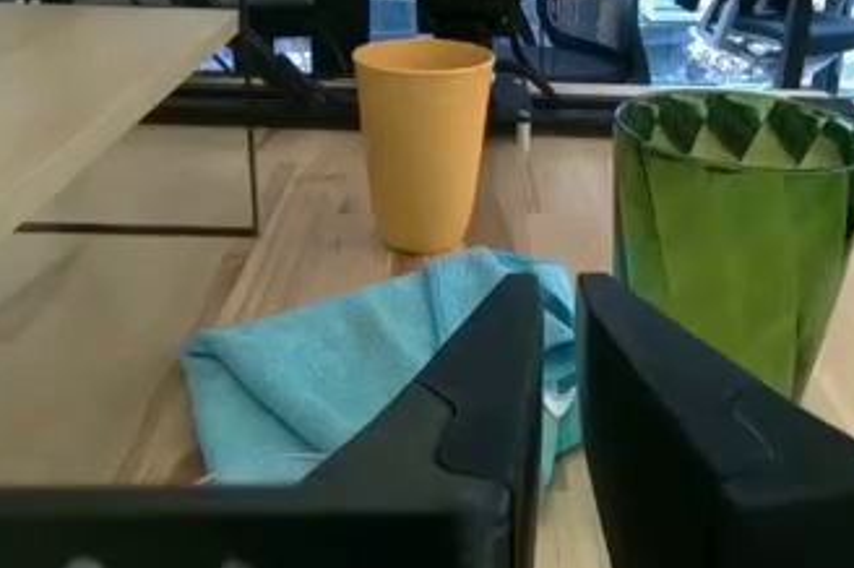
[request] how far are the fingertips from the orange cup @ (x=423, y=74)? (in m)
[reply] Approx. 0.382 m.
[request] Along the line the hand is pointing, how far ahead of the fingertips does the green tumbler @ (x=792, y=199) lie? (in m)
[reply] Approx. 0.161 m.
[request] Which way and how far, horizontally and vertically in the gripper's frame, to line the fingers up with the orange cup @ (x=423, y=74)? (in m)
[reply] 0.047 m to the left, 0.064 m down.
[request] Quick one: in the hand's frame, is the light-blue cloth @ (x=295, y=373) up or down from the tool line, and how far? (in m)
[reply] 0.168 m down.
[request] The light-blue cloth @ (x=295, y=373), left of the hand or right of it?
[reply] Left.
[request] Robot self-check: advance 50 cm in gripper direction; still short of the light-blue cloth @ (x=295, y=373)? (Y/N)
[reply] N.
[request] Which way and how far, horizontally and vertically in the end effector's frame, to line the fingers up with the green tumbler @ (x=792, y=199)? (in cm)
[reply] 8.9 cm to the right, 5.2 cm down.
